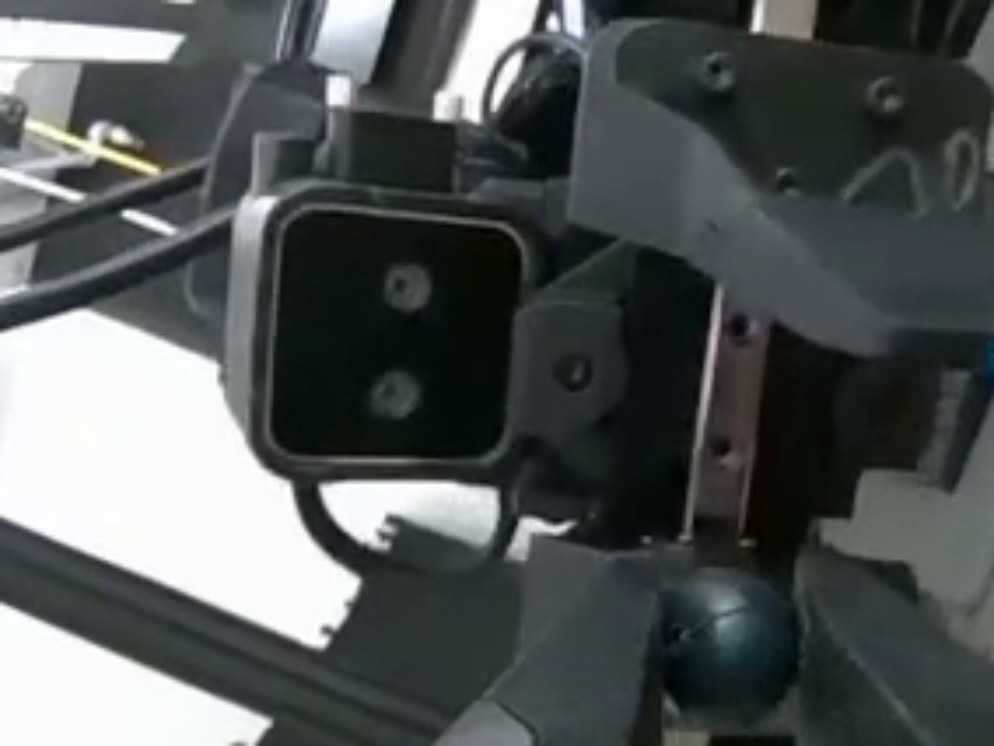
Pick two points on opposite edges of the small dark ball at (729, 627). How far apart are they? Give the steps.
True size ≈ 1.5 cm
Edges: (729, 569), (729, 730)
Size in pixels = 730 − 569 = 161 px
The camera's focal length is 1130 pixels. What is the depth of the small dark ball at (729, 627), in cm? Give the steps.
Distance = focal length × true size ÷ size in pixels = 1130 × 1.5 ÷ 161 = 10.5 cm
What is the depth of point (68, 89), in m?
3.367
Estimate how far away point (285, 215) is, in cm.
16.0
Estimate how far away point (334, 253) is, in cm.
16.4
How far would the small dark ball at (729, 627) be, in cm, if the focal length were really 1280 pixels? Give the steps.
Distance = focal length × true size ÷ size in pixels = 1280 × 1.5 ÷ 161 = 11.9 cm
